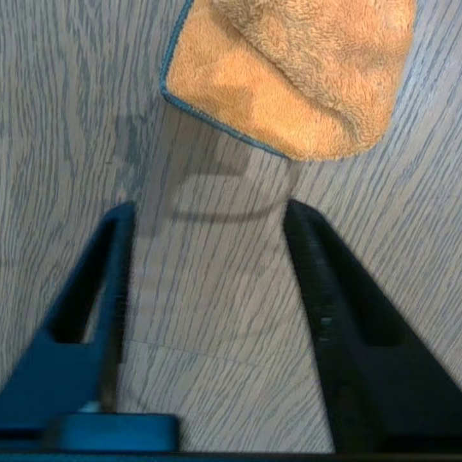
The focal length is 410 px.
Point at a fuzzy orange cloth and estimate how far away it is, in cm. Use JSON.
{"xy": [284, 66], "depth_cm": 21.5}
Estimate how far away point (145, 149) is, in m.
0.270
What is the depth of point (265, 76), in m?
0.238
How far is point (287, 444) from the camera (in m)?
0.384
